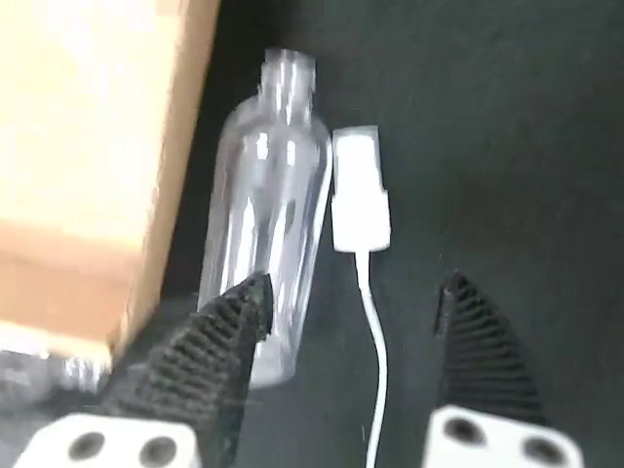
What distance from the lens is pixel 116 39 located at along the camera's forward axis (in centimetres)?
16.9

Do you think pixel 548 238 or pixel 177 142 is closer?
pixel 177 142

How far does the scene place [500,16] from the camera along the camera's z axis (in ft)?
0.559

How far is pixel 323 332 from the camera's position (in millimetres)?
195

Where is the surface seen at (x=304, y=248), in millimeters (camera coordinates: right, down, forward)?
(0, 8, 183)

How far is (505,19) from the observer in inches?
6.71

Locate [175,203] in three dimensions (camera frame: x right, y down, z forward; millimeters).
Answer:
(-51, -10, 175)

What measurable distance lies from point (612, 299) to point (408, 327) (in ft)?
0.296

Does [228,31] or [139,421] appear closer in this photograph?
[139,421]

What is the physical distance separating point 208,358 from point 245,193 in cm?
8.8

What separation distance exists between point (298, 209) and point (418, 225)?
5.2 cm

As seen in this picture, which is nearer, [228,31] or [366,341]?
[228,31]

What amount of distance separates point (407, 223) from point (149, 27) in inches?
5.02

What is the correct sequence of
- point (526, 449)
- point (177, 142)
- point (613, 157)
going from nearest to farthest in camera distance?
point (526, 449), point (177, 142), point (613, 157)

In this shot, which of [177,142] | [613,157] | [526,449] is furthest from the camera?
[613,157]

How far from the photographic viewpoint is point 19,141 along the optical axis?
0.576 feet

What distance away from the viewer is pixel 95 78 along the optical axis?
0.172 m

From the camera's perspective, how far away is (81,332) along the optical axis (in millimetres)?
146

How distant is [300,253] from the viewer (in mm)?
183

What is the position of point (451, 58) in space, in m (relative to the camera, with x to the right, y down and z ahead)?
(0.057, -0.067, 0.173)

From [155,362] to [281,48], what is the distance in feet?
0.415

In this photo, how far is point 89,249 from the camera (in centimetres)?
18.5
